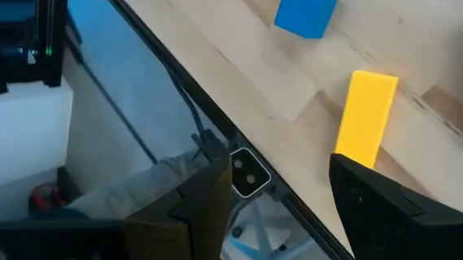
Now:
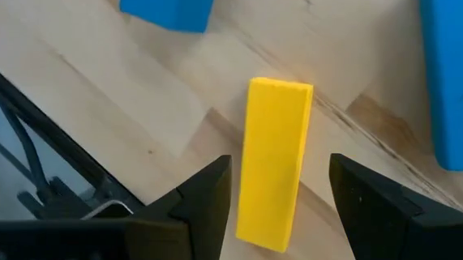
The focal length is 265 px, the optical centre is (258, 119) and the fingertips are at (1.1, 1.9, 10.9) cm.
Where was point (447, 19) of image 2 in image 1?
out of view
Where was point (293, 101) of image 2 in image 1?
[382, 88]
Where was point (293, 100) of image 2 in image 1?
[382, 87]
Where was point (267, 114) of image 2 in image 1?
[363, 95]
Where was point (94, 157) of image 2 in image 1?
[230, 119]
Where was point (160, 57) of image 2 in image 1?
[288, 53]
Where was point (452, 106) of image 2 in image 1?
out of view
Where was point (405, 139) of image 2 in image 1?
out of view
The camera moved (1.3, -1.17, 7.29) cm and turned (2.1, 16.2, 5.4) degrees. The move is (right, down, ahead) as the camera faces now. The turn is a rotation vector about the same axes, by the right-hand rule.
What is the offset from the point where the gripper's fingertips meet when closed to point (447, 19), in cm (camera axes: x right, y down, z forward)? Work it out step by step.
In image 1: out of view, so can't triangulate
Depth by eye ~ 9.3 cm
Right of the camera = (x - centre x) * depth / focal length = (447 - 258) * 9.3 / 265 = 6.6 cm
Down from the camera = (y - centre y) * depth / focal length = (19 - 119) * 9.3 / 265 = -3.5 cm
Offset = (right, down, depth) - fingertips = (6.6, -3.5, 9.3) - (1.1, 1.9, 10.9) = (5.5, -5.4, -1.6) cm
Is that point where the fingertips would close? no
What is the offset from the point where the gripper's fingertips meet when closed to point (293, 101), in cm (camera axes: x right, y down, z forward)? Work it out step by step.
In image 1: (382, 88)
Lens distortion: small
Without the rotation = (382, 88) rotated by (-2.1, -16.2, -5.4) degrees = (297, 93)
Disparity in y = 93 - 101 = -8 px, too small to triangulate
Depth by eye ~ 11.6 cm
Right of the camera = (x - centre x) * depth / focal length = (293 - 258) * 11.6 / 265 = 1.5 cm
Down from the camera = (y - centre y) * depth / focal length = (101 - 119) * 11.6 / 265 = -0.8 cm
Offset = (right, down, depth) - fingertips = (1.5, -0.8, 11.6) - (1.1, 1.9, 10.9) = (0.4, -2.7, 0.7) cm
Is that point where the fingertips would close? no
